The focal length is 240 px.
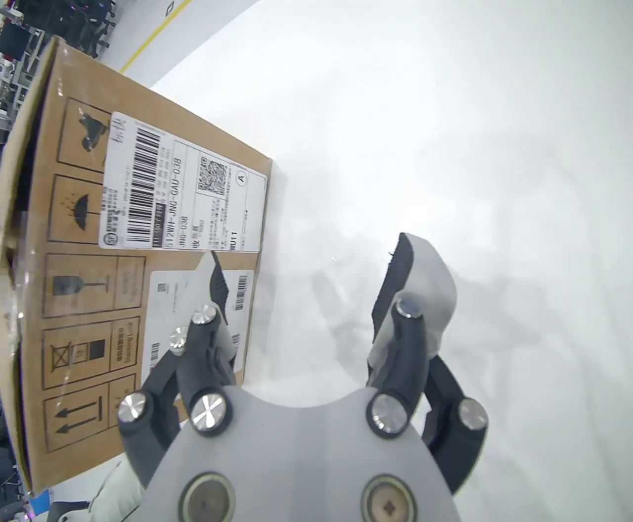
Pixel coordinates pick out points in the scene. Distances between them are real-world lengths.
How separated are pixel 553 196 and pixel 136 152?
24.3 centimetres

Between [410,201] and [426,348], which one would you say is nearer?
[426,348]

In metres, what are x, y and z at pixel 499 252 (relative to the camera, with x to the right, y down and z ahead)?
(0.116, 0.003, 0.136)

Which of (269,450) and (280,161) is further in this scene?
(280,161)

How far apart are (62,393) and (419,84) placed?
294 mm

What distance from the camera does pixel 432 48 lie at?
0.528 ft

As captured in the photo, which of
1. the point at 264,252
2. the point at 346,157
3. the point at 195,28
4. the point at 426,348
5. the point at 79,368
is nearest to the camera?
the point at 426,348

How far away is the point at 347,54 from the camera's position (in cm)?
19.7

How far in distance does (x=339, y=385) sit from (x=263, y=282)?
0.369 feet

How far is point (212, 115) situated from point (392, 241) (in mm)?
265

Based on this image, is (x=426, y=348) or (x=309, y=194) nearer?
(x=426, y=348)

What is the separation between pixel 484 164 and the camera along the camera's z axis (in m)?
0.142

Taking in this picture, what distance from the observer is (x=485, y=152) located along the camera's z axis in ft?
0.466

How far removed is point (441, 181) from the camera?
155 mm

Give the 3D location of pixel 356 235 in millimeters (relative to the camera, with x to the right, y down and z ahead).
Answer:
(37, -10, 185)

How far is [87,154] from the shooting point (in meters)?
0.114

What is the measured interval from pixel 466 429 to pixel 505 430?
0.384ft

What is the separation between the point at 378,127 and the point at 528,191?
11.0 cm

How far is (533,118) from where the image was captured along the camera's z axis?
5.07 inches

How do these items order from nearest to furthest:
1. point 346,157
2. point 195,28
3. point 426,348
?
point 426,348 < point 346,157 < point 195,28

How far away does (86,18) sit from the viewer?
7.767 feet

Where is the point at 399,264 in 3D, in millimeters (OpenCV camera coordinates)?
(37, 7, 96)

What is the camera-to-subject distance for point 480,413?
0.210 feet
